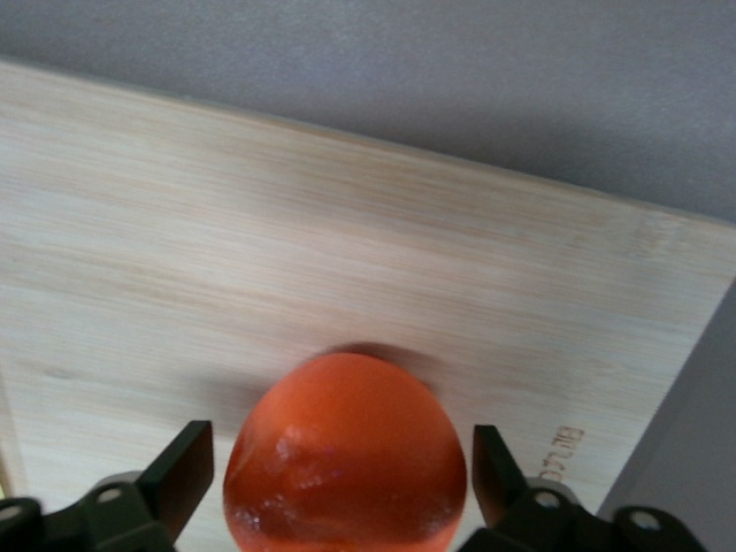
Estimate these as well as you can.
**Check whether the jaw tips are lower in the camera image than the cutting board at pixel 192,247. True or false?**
True.

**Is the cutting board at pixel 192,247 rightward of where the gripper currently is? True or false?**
false

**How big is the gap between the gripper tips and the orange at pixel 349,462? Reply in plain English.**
Distance from the claw tips to the orange at pixel 349,462 is estimated at 4.7 centimeters.

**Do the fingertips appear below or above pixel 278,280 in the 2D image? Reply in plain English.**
In the 2D image, the fingertips are below pixel 278,280.

